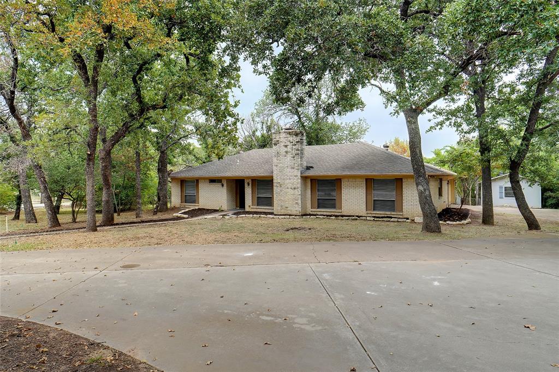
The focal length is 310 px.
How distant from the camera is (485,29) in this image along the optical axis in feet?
24.1

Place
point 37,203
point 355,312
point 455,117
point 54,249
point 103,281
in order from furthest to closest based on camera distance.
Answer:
1. point 37,203
2. point 455,117
3. point 54,249
4. point 103,281
5. point 355,312

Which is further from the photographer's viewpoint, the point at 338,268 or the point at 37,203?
the point at 37,203

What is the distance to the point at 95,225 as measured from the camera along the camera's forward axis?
12.1 m

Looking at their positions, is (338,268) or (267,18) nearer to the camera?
(338,268)

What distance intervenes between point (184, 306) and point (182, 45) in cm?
963

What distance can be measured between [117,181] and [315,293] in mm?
18798

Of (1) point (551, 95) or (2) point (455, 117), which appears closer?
(1) point (551, 95)

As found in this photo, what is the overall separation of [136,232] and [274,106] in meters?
21.6

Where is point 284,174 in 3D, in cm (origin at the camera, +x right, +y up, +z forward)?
(29, 62, 1697)

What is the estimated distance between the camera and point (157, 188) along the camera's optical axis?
24594 millimetres

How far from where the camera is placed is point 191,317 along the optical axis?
4.00 meters

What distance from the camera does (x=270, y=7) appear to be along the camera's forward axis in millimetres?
8703

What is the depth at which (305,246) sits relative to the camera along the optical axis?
858cm

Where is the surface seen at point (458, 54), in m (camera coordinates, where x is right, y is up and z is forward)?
(5.79, 4.24, 9.90)

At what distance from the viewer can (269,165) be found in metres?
19.1

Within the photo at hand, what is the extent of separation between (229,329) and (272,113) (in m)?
30.7

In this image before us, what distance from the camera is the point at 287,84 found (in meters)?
10.5

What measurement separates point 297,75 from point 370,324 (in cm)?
849

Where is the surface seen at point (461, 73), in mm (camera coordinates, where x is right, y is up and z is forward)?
(6836, 4212, 11508)

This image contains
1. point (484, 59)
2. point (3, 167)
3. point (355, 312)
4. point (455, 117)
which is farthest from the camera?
point (3, 167)

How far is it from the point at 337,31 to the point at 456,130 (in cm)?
839

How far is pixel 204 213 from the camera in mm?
18375
